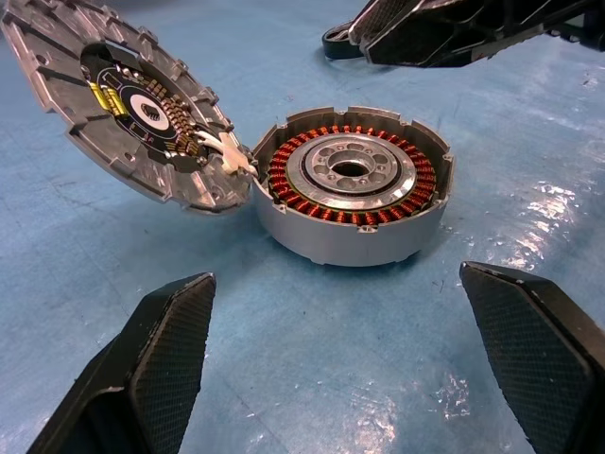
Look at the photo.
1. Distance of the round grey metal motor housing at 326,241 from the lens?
Around 14.5 cm
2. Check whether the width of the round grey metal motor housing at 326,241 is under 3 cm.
No
